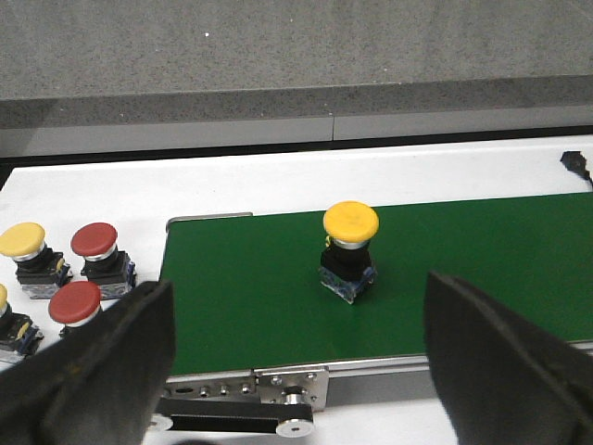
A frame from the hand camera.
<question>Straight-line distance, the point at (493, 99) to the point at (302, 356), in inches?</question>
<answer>It comes to 16.2 in.</answer>
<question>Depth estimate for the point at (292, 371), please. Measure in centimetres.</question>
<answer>The camera is 31.3 cm from the point at (292, 371).</answer>
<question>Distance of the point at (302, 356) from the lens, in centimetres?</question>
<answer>It's 31.8 cm away.</answer>
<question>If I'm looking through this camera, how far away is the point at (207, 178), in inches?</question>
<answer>22.3 in from the camera.</answer>
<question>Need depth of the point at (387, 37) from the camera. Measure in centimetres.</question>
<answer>Maybe 62.2 cm.</answer>
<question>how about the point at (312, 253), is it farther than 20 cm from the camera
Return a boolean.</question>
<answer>true</answer>
